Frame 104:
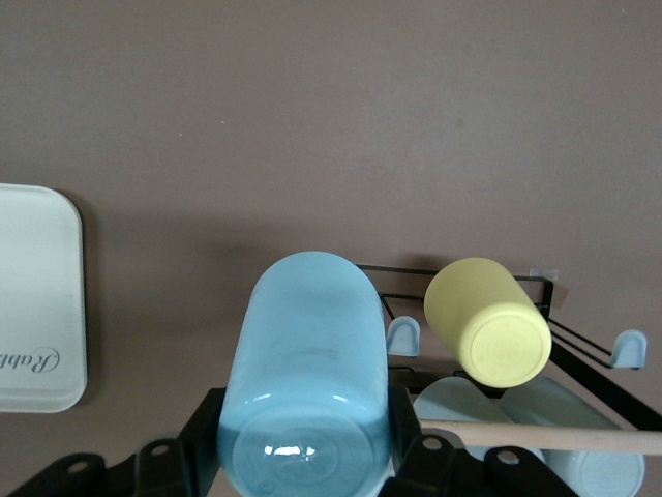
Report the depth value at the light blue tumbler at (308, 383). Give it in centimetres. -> Approx. 13cm.
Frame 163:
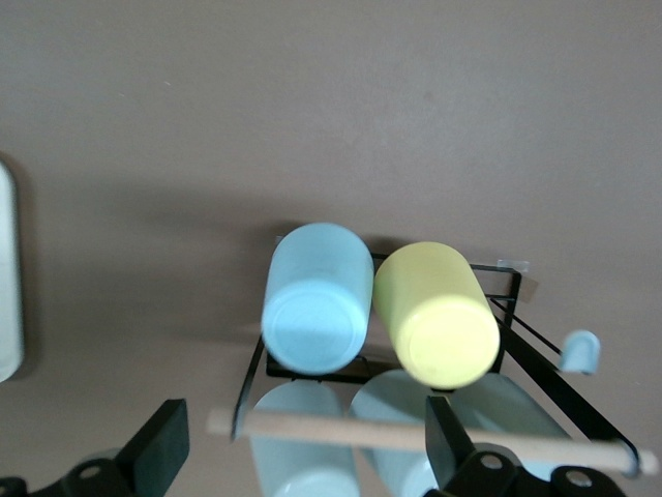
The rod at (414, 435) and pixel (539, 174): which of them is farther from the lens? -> Pixel (539, 174).
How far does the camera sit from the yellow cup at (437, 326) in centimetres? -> Approx. 22cm.
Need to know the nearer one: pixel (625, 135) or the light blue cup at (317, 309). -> The light blue cup at (317, 309).
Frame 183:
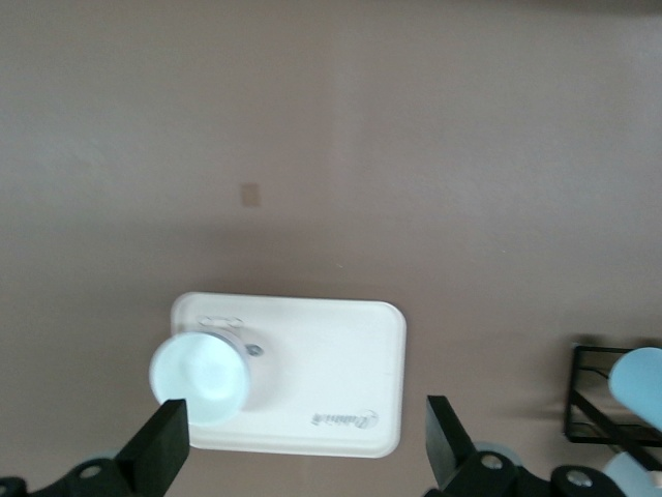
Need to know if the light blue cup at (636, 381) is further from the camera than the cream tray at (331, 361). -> No.
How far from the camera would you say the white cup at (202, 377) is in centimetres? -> Approx. 53cm.
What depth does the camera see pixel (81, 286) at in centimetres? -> Approx. 54cm.
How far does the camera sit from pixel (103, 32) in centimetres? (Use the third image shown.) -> Approx. 49cm.
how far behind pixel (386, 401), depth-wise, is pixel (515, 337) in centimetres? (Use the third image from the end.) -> Approx. 10cm.
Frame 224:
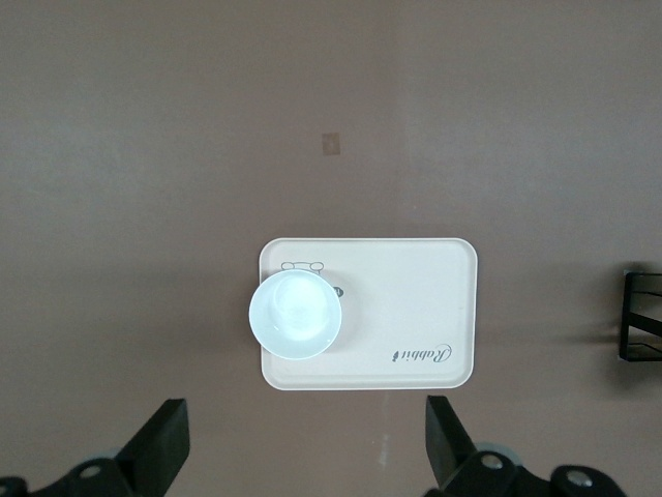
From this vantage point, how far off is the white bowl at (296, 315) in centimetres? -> Approx. 56cm.
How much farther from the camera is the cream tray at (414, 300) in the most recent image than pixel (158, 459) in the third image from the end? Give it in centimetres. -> 45cm.
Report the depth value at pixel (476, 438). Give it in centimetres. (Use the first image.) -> Approx. 23cm.
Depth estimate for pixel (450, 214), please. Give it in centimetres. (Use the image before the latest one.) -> Approx. 51cm.
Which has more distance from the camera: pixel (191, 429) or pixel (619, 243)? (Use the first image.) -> Pixel (619, 243).
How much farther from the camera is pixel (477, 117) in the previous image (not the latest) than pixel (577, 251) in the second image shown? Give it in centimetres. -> 11cm.
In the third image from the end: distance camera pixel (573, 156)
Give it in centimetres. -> Approx. 36cm.
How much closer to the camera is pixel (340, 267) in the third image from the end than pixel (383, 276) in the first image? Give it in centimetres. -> 17cm.
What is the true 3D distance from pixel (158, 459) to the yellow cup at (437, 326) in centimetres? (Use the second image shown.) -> Approx. 15cm.
